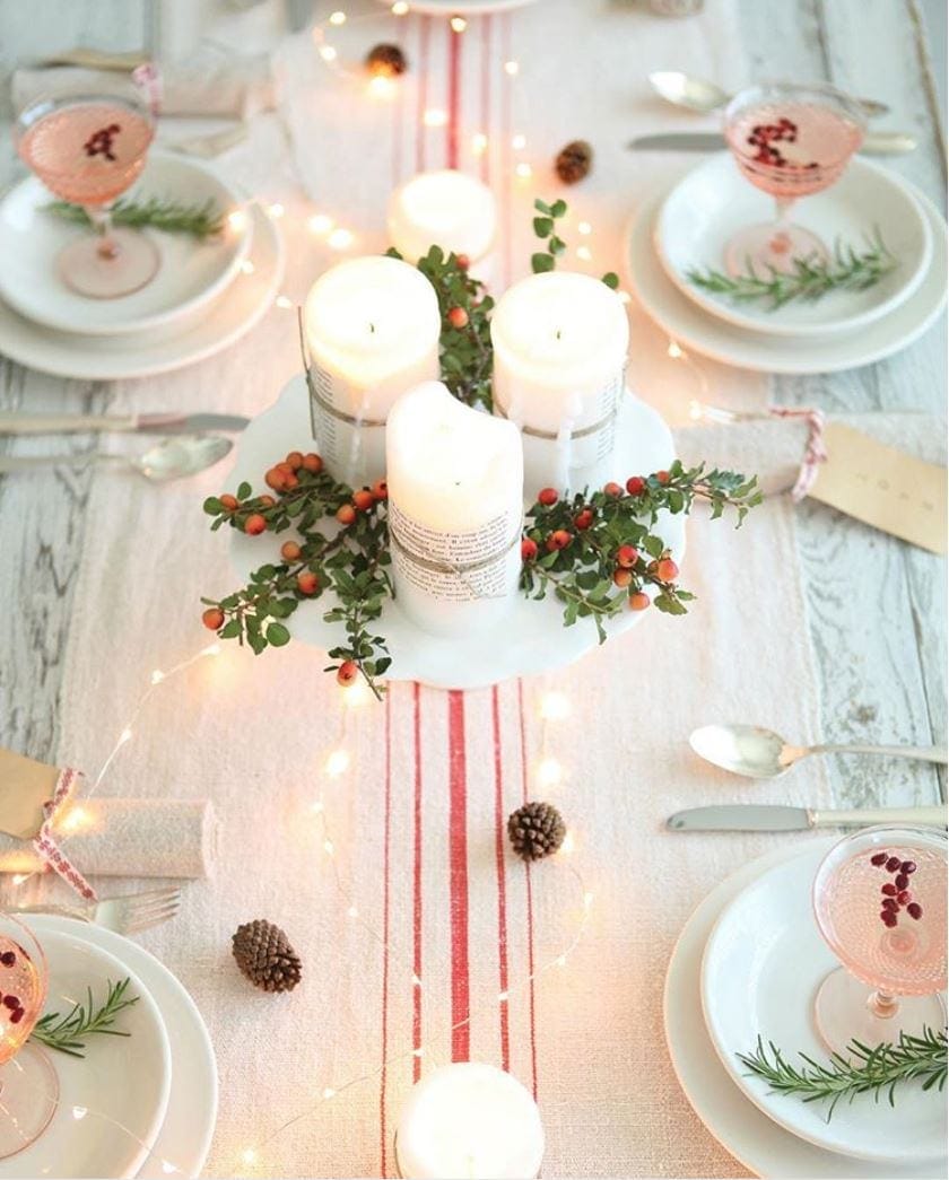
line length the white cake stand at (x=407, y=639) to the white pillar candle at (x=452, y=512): 0.11 m
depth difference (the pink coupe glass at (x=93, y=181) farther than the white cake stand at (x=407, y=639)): 0.23 m
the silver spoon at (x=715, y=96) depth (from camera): 1.72 m
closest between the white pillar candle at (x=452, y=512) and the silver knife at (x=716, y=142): the white pillar candle
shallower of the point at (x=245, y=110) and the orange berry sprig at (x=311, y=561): the orange berry sprig at (x=311, y=561)
